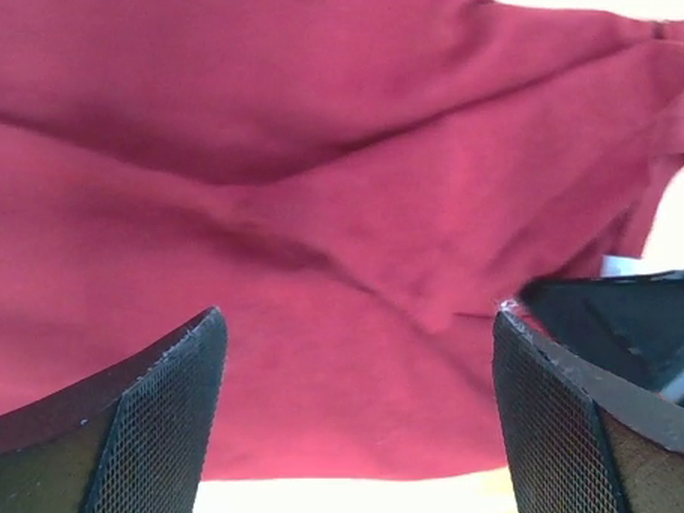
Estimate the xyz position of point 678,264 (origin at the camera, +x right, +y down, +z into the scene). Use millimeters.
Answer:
(209, 5, 355)

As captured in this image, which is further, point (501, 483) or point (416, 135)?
point (501, 483)

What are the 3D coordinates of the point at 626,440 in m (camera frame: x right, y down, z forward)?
(0.037, 0.024, 0.074)

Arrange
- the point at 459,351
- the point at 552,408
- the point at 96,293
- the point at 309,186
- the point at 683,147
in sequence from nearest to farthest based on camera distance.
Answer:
the point at 552,408 < the point at 96,293 < the point at 309,186 < the point at 459,351 < the point at 683,147

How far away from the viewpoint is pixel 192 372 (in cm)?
12.2

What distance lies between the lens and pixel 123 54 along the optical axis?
0.189 m

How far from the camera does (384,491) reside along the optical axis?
291mm

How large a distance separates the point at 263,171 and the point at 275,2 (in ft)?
0.198

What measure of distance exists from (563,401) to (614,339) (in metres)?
0.163

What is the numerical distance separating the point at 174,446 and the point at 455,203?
6.90 inches

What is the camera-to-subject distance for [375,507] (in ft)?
0.956

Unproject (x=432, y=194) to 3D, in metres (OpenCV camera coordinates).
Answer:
(0.039, -0.027, 0.250)

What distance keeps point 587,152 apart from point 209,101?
0.182m

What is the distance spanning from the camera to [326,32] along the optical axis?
0.716ft

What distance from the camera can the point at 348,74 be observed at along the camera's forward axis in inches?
8.88

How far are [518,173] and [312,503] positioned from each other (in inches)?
7.10

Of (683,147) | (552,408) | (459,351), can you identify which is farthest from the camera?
(683,147)

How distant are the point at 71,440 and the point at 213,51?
0.159 m

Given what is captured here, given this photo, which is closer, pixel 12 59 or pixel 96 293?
pixel 12 59

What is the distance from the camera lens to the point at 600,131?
0.918ft

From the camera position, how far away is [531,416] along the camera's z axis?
114 mm

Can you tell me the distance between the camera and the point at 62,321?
0.665ft
